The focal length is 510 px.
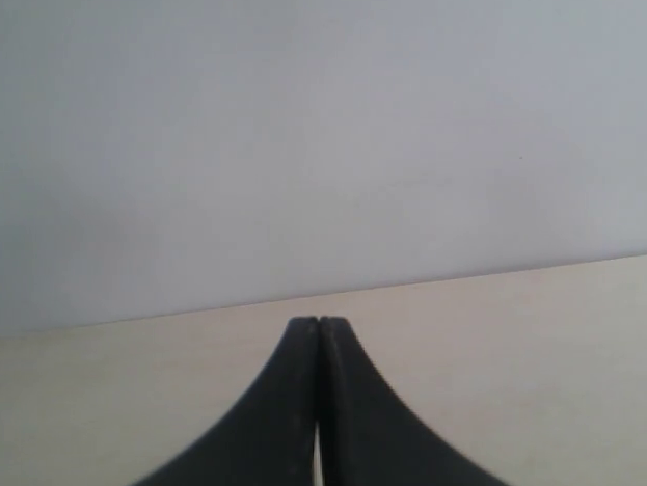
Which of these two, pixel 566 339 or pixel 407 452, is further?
pixel 566 339

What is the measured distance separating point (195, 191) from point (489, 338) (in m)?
0.394

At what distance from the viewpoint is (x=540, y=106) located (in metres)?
0.676

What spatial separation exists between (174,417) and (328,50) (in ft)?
1.436

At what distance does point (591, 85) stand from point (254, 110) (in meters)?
0.443

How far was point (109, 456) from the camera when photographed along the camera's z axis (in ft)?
1.482

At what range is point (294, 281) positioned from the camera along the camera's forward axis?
71.7cm

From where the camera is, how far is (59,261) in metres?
0.660

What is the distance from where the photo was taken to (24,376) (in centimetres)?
58.8

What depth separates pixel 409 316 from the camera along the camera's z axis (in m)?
0.641

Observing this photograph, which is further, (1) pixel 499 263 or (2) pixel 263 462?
(1) pixel 499 263

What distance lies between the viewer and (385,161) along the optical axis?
672 mm

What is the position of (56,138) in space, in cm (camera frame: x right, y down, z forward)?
(-31.6, -12.4, 60.3)

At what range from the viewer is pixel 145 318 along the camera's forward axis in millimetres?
699

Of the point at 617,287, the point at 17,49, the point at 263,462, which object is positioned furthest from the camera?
the point at 617,287

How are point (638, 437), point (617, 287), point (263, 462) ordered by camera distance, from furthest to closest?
point (617, 287), point (638, 437), point (263, 462)

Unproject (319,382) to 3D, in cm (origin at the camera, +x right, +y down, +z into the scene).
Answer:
(-0.1, 2.6, 9.8)

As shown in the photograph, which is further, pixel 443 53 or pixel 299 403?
pixel 443 53

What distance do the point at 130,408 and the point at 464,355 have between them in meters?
0.344

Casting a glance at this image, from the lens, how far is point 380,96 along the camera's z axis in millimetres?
638

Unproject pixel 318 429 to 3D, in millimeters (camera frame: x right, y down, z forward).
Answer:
(-1, 37, 105)

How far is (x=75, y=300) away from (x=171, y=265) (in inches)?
5.28

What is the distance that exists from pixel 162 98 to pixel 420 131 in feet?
1.065
